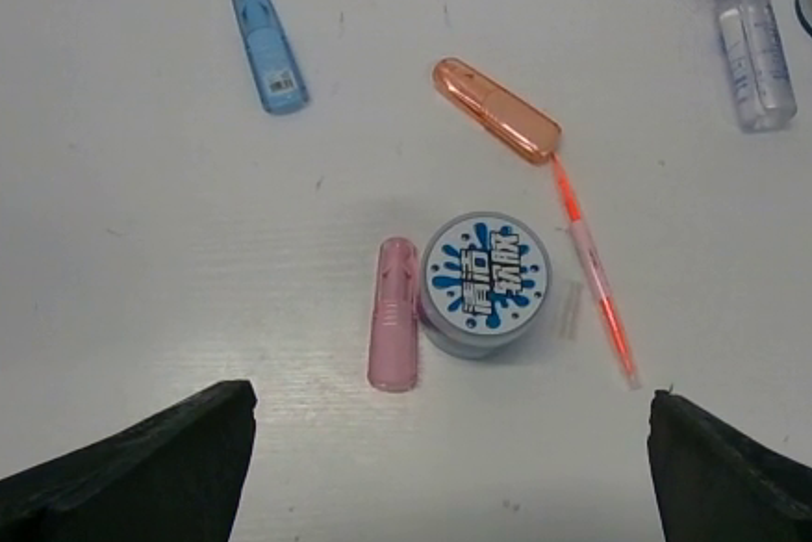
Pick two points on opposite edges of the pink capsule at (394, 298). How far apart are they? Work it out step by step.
Actual size ≈ 8.5 cm
Opposite edges: (392, 392), (396, 238)
Size in pixels = √((396 - 392)² + (392 - 238)²) = 154 px
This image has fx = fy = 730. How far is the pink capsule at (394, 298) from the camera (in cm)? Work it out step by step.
Depth = focal length · actual size / size in pixels = 730 · 8.5 / 154 = 40.3 cm
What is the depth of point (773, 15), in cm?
47.0
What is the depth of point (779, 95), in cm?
42.9
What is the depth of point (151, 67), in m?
0.417
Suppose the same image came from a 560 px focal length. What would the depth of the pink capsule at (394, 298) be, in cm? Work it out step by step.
Depth = focal length · actual size / size in pixels = 560 · 8.5 / 154 = 30.9 cm
